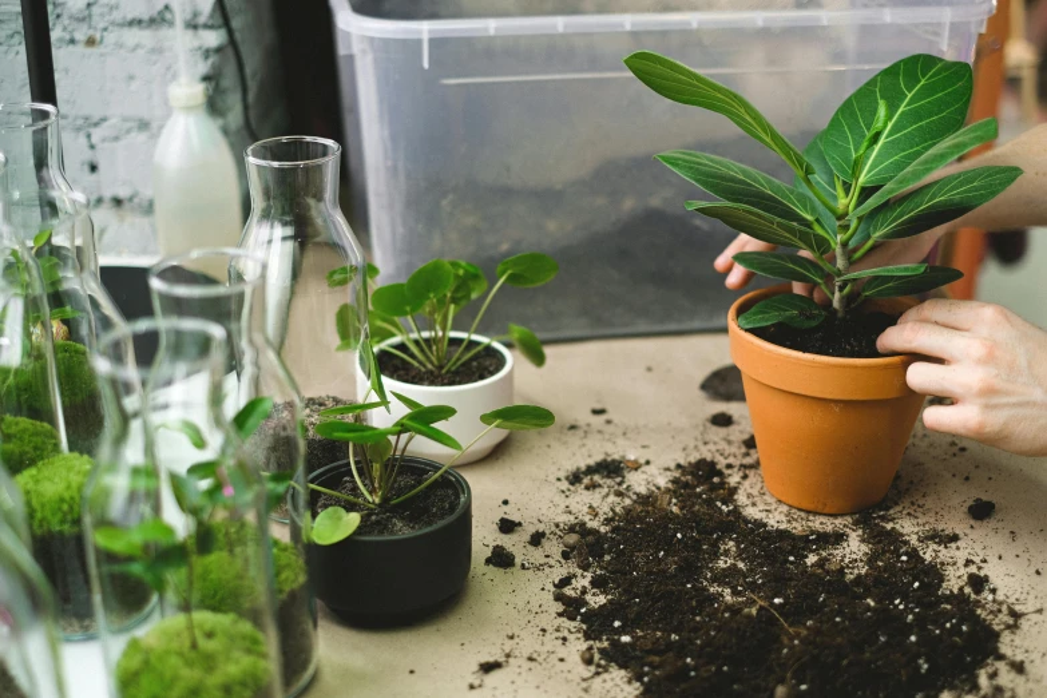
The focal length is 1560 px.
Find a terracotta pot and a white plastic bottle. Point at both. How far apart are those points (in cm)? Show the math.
Terracotta pot: pixel (824, 415), depth: about 112.6 cm
White plastic bottle: pixel (194, 178), depth: about 145.6 cm
Gap in the image plane: about 56.2 cm
Depth gap = 145.6 - 112.6 = 33.0 cm
Distance = sqrt(gap in the image plane^2 + depth gap^2) = sqrt(56.2^2 + 33.0^2) = 65.2 cm
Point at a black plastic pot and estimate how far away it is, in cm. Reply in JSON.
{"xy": [393, 560], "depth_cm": 100.3}
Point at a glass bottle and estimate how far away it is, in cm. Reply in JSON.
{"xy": [269, 436], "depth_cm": 103.4}
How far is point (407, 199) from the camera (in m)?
1.367
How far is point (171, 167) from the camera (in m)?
1.449
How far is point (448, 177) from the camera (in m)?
1.362
